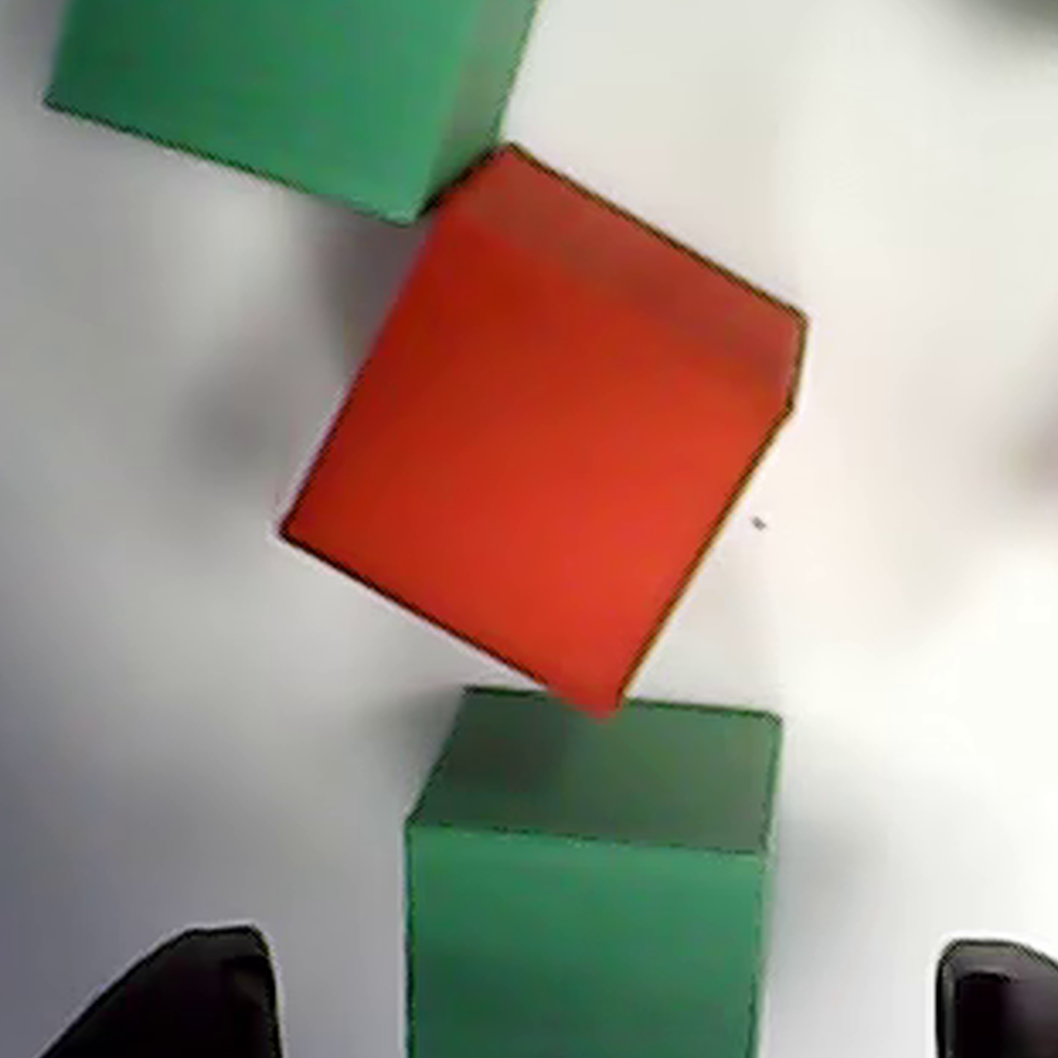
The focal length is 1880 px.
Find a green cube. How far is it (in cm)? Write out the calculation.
Location: (593, 923)
Opposite edges: (406, 906), (765, 936)
Size in the image = √((765 − 406)² + (936 − 906)²) = 360 px
True size ≈ 2.0 cm
Distance from the camera = focal length × true size ÷ size in the image = 1880 × 2.0 ÷ 360 = 10.4 cm
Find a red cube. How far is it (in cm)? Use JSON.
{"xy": [549, 426], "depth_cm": 9.4}
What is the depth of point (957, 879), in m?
0.124
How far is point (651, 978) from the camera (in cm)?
10.4
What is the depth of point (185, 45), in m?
0.087
